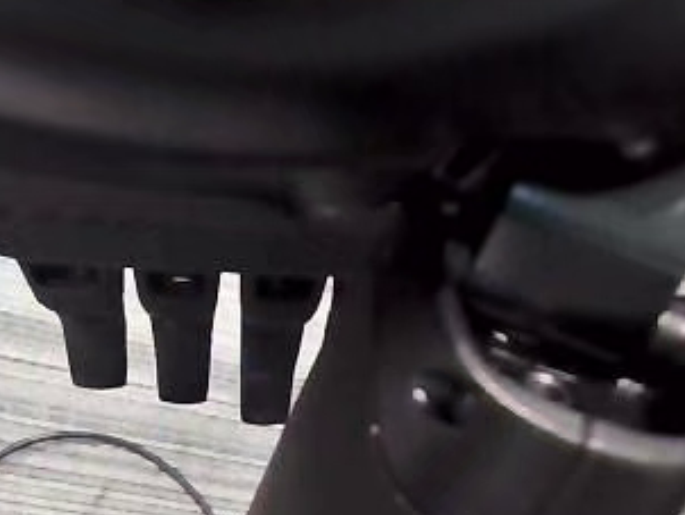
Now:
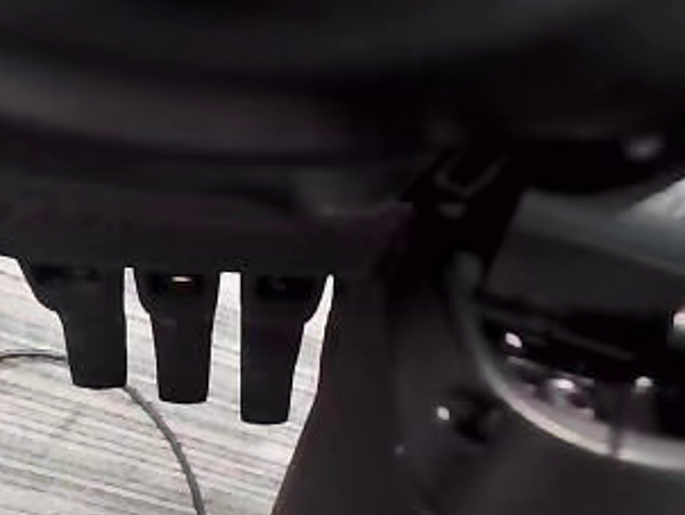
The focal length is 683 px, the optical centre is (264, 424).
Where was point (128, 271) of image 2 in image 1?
on the gripper
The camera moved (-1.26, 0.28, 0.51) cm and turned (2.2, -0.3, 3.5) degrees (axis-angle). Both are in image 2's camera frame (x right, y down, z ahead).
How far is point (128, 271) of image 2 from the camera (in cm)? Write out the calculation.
In image 1: it moves with the camera, so can't triangulate
Depth ≈ 6.2 cm
